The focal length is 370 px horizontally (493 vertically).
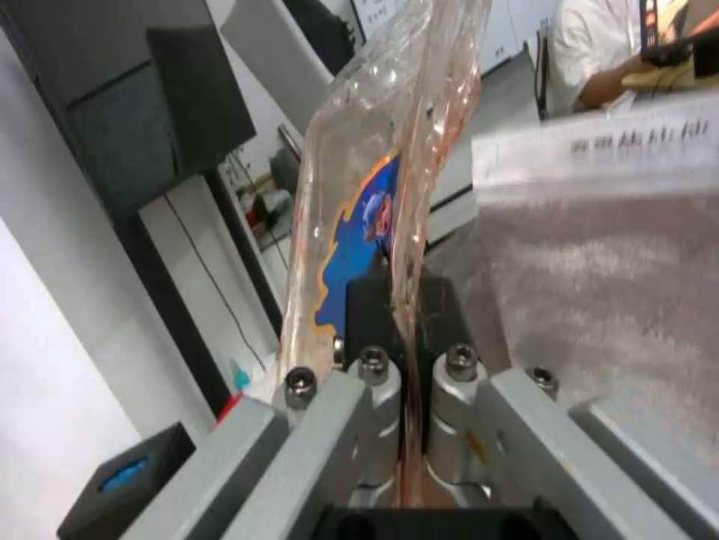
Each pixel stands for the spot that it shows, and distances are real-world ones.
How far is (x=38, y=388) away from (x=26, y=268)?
0.647ft

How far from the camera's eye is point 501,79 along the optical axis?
7.902 ft

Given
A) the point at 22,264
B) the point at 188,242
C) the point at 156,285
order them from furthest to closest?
the point at 188,242
the point at 156,285
the point at 22,264

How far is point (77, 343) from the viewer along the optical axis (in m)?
0.704

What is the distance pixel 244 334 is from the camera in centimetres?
130.9

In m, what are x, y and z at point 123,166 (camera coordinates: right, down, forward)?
(-0.497, -0.159, 0.753)

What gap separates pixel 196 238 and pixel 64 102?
0.536 meters

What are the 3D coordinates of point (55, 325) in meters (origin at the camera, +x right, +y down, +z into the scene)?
(-0.585, 0.082, 0.691)

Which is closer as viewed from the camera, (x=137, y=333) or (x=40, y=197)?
(x=40, y=197)

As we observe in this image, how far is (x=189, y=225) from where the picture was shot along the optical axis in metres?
1.165

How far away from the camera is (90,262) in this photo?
2.561 feet

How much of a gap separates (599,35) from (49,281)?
1.911 m

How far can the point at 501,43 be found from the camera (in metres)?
2.240

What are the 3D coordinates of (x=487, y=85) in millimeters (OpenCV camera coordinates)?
(845, -927, 2444)

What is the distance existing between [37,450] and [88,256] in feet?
1.050

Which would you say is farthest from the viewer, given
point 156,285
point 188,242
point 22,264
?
point 188,242

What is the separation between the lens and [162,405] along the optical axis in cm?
87.1

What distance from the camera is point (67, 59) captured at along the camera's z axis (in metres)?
0.680

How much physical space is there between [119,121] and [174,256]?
351 millimetres

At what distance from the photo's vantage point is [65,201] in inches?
29.78

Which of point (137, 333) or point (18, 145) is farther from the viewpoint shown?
point (137, 333)

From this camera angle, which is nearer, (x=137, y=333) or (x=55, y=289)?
(x=55, y=289)
